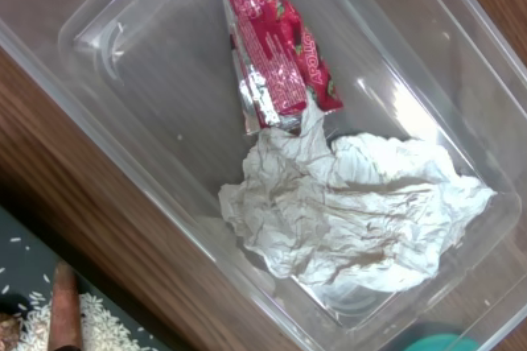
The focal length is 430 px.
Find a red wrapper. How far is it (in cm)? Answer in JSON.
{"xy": [283, 70], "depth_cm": 27.1}
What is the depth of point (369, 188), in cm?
30.4
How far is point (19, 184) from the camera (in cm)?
29.7
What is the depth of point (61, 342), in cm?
28.9
